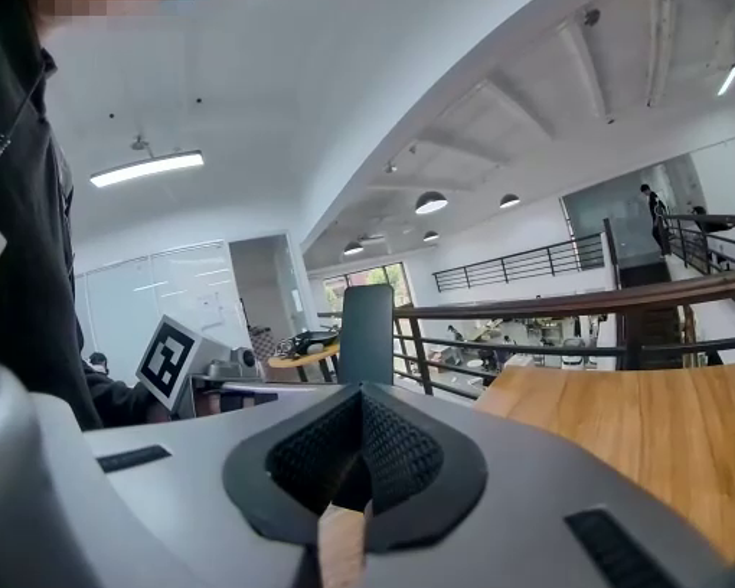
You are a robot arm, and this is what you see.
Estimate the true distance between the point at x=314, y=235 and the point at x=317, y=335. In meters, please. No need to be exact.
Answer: The distance is about 1.5 m.
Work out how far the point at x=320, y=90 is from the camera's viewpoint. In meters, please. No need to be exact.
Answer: It's 1.7 m away.
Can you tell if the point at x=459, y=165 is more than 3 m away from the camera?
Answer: yes
